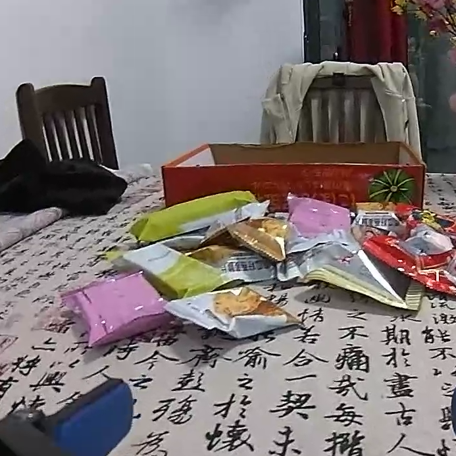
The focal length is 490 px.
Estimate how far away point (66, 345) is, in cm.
32.7
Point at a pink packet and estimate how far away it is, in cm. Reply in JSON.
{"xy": [126, 306], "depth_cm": 34.1}
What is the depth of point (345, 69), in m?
1.498
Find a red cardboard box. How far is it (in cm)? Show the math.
Pixel: (330, 172)
Opposite edges: (163, 179), (424, 173)
Size in the image = √((424 - 163)² + (179 - 173)²) = 261 px
Real size ≈ 32.3 cm
Distance from the camera = focal length × real size / size in the image = 490 × 32.3 / 261 = 60.6 cm
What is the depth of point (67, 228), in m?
0.602
